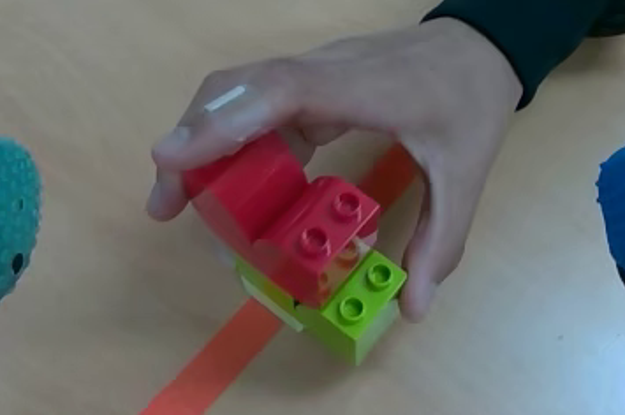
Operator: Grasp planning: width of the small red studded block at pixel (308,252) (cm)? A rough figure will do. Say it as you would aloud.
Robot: Four centimetres.
